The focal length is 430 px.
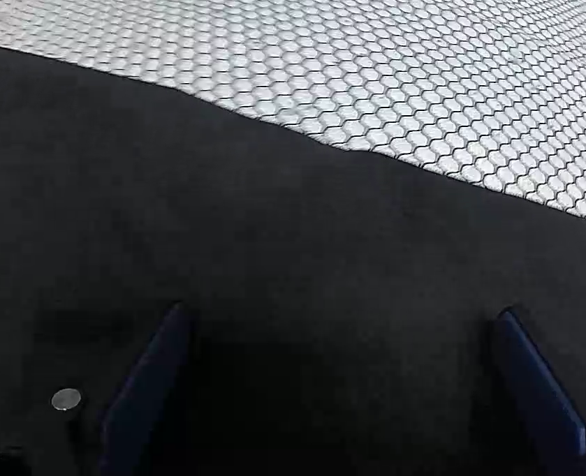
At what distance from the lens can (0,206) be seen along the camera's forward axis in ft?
0.415

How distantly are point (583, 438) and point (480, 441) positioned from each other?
40mm

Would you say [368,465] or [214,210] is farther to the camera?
[214,210]

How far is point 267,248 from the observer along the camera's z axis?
12.7 centimetres

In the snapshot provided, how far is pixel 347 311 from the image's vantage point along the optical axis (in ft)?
0.386

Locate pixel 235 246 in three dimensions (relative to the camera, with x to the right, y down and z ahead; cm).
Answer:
(-1.7, 0.3, 12.7)

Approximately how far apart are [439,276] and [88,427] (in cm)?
10.2

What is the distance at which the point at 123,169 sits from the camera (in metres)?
0.139

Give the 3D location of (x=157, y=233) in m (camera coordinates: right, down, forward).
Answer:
(-0.041, -0.001, 0.127)

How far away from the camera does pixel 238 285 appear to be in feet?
0.395

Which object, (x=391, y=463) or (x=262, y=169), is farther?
(x=262, y=169)

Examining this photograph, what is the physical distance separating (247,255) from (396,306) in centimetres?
4.5

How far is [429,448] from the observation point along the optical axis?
9.7 centimetres

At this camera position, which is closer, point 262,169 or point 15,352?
point 15,352

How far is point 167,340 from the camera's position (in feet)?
0.327

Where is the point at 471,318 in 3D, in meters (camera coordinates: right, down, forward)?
(0.051, 0.024, 0.117)

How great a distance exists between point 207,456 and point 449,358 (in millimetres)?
68

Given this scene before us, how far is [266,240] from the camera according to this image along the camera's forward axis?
0.128m

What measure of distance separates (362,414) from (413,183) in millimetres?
79

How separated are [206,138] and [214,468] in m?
0.106

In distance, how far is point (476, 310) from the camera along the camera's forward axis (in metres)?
0.119
